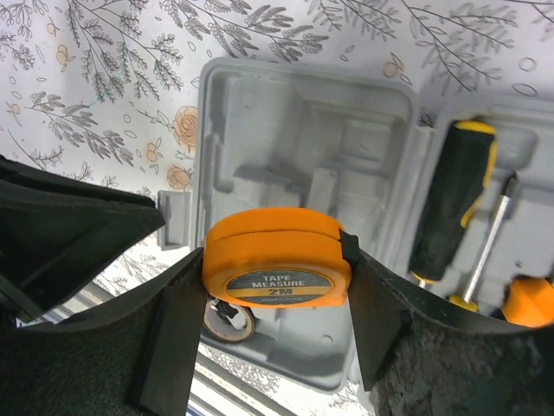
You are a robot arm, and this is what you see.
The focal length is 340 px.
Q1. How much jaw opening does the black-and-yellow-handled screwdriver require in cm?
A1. Approx. 2.2 centimetres.

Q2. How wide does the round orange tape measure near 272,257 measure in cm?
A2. Approx. 5.5 centimetres.

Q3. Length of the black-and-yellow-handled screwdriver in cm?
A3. Approx. 8.5 centimetres.

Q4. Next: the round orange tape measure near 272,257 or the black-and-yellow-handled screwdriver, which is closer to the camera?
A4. The round orange tape measure.

